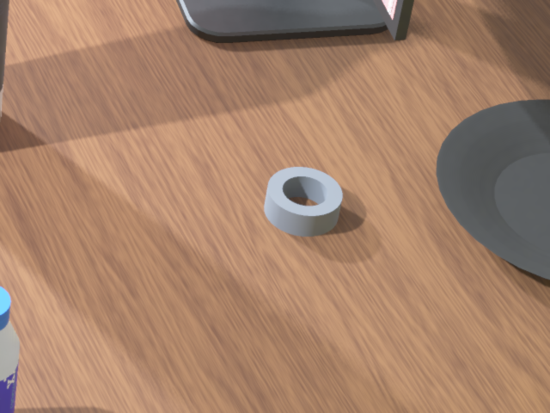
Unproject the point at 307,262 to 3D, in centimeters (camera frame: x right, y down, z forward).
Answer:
(2.2, 3.8, 145.3)

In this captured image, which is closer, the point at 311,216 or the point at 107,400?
the point at 107,400

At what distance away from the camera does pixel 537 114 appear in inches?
62.75

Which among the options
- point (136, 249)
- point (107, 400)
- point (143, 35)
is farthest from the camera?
point (143, 35)

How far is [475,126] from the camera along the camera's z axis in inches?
61.78

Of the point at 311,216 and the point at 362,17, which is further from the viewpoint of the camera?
the point at 362,17

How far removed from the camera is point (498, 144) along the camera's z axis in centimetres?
156.7

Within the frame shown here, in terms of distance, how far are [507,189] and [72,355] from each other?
0.365 metres

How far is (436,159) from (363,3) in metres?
0.205

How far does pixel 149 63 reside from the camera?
160.1 centimetres

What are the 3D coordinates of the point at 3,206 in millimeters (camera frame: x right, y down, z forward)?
(-185, 0, 1453)

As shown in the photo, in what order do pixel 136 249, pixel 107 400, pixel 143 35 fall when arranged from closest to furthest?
1. pixel 107 400
2. pixel 136 249
3. pixel 143 35

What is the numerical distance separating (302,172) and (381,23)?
0.713ft

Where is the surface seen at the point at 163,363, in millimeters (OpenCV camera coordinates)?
(-71, 100, 1359)

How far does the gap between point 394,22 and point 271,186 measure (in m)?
0.143

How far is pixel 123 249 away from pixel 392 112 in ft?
0.875

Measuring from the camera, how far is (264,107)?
157.8 cm

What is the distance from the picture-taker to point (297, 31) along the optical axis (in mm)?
1644

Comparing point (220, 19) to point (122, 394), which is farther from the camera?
point (220, 19)

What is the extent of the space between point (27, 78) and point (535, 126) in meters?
0.378

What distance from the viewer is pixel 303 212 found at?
57.61 inches

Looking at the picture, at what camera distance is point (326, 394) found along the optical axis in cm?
135.8

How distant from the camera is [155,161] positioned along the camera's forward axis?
1.513m
